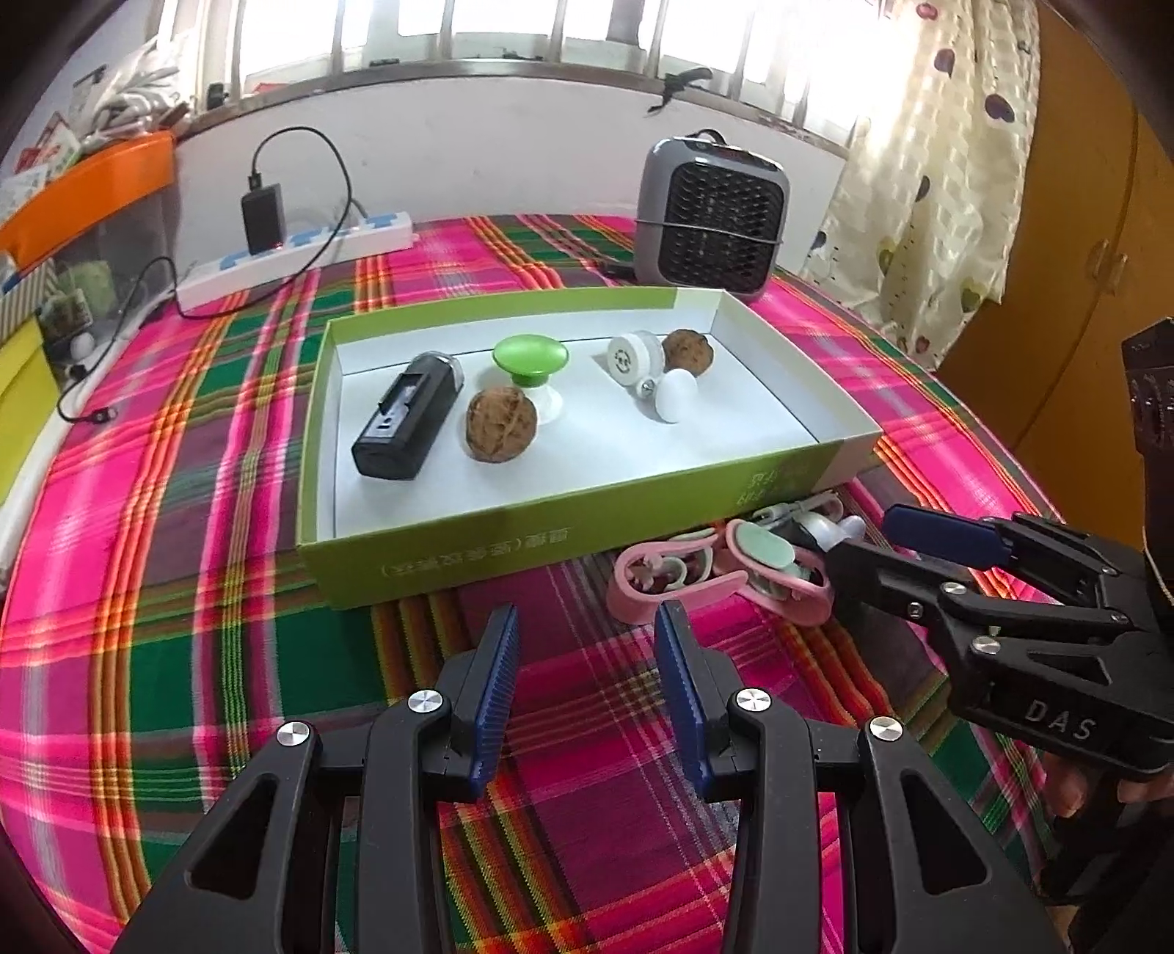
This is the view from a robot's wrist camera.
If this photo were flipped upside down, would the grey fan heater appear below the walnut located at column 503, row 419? Yes
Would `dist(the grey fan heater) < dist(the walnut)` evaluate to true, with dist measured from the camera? No
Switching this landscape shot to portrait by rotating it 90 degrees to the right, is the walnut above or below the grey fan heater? Above
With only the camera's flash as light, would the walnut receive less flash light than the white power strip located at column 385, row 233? No
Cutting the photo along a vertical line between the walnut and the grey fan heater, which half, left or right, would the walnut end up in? Left
